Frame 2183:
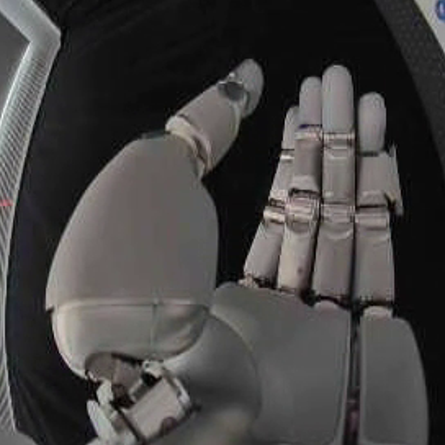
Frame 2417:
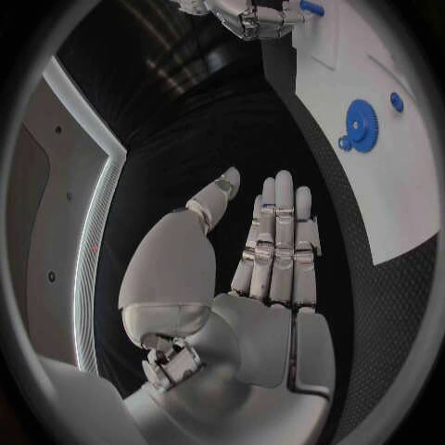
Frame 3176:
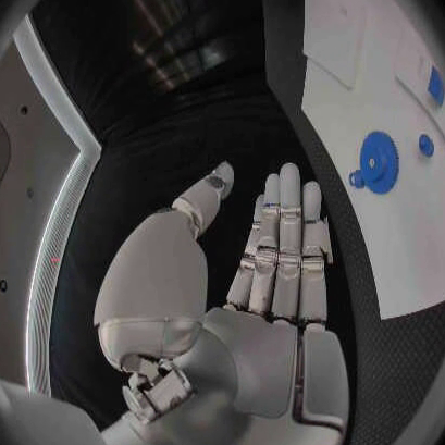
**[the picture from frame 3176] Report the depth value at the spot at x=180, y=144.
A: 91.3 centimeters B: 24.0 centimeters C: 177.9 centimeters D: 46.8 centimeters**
A

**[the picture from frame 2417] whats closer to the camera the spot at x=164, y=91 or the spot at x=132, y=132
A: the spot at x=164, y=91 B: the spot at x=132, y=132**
A

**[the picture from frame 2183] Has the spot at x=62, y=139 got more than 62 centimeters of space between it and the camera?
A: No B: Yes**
B

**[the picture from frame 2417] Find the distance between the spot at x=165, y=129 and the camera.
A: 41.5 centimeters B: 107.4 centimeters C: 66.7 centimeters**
B

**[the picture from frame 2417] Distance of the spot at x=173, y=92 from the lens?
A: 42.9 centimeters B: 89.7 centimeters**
B

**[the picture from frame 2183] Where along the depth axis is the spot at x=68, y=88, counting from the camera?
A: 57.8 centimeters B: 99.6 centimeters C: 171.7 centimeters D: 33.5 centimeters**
B

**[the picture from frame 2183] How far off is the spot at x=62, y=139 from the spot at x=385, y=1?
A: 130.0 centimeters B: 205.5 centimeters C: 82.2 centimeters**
A

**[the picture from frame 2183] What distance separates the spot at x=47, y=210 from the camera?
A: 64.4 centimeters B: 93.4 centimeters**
B

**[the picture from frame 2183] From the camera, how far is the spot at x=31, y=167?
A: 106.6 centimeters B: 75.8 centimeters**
A

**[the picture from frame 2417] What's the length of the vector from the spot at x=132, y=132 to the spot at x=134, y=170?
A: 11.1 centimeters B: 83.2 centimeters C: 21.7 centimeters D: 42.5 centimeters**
D

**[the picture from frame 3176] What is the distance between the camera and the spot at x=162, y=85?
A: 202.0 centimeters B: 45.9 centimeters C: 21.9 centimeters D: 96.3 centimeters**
D

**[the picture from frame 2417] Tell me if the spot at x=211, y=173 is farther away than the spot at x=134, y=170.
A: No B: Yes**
A

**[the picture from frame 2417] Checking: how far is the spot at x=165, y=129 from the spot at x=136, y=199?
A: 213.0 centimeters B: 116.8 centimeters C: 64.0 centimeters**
C

